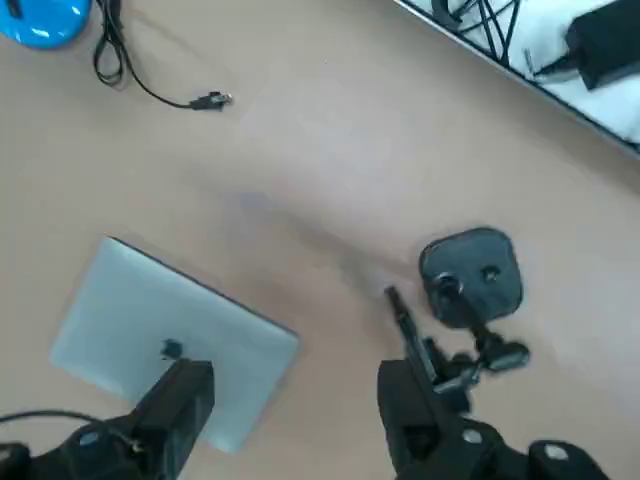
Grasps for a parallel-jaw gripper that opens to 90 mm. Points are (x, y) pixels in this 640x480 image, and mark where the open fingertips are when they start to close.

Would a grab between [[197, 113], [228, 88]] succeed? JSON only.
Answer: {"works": false, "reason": "slips"}

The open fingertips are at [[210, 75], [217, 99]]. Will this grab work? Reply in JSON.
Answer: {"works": false, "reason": "finger_hits_object"}

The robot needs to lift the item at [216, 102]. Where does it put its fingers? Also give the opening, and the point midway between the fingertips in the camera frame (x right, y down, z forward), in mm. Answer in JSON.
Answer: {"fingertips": [[207, 87], [214, 115]], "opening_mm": 36, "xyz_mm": [-143, -183, 492]}

